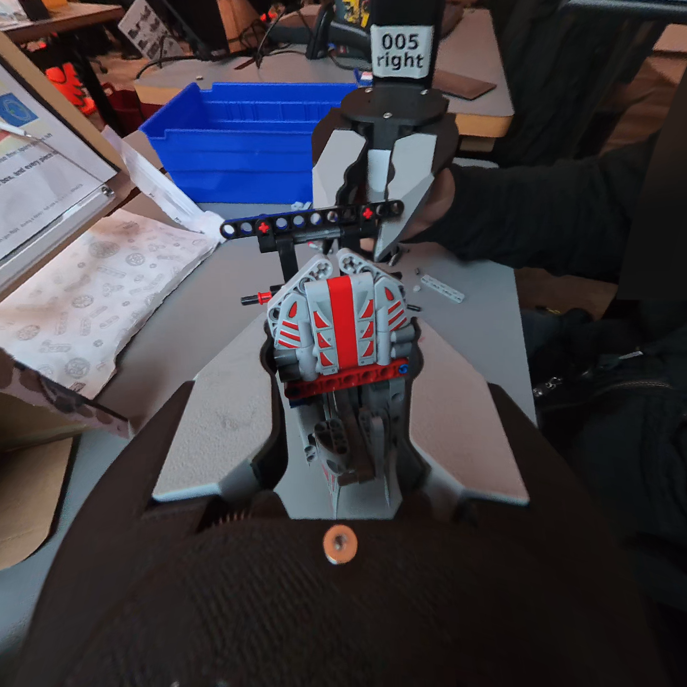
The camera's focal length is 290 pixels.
- ok so the black holed beam at pixel x=312, y=221 and the instruction stand at pixel x=37, y=167, which one is further away from the camera in this shot
- The instruction stand
- Need depth of the loose grey beam at pixel x=442, y=288 from the camera. A rough figure will do.
- Roughly 34 cm
- How far is the blue bin at pixel x=241, y=149 from me, looking through this camera? A rough figure will do.
- Roughly 38 cm
